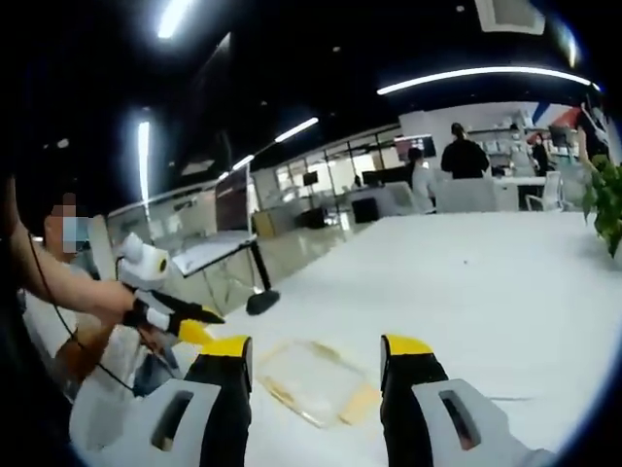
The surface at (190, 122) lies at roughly 256.9 centimetres from the camera.
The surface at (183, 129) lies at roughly 267.5 centimetres from the camera.
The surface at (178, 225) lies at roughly 449.9 centimetres from the camera.
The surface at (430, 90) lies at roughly 347.2 centimetres from the camera.
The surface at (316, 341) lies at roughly 33.8 centimetres from the camera.
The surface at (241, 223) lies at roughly 65.2 centimetres from the camera.
